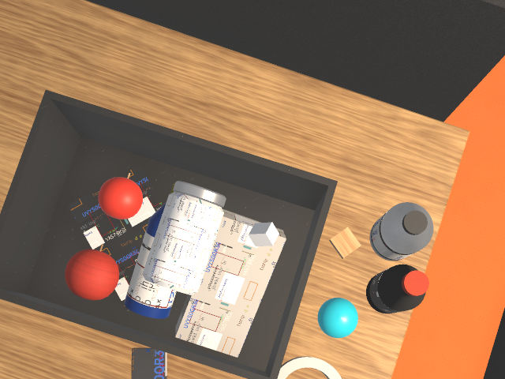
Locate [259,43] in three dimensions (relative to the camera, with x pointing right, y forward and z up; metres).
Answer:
(0.014, 1.689, 0.269)

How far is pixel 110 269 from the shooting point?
123.6 cm

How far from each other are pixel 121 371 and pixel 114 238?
188 mm

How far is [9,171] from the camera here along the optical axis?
1.345 meters

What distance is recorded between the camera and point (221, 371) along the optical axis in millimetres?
1301

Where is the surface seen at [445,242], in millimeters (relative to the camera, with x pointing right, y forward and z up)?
(452, 2146, -125)

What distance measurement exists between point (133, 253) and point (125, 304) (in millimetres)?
85

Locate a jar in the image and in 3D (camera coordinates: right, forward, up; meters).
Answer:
[185, 238], at (-0.084, 1.136, -0.060)

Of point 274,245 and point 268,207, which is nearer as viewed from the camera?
point 274,245

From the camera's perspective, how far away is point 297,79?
137.2 cm

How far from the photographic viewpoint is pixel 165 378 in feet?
4.167

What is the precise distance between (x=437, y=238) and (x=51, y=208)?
3.631ft

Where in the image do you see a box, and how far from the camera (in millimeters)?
(229, 287), 1240 millimeters

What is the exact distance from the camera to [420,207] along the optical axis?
1.210 meters

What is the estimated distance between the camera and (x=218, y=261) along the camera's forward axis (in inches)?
48.41

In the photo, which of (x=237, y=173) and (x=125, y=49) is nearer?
(x=237, y=173)

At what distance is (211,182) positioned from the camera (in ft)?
4.403

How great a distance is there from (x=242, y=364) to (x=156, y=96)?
1.354ft
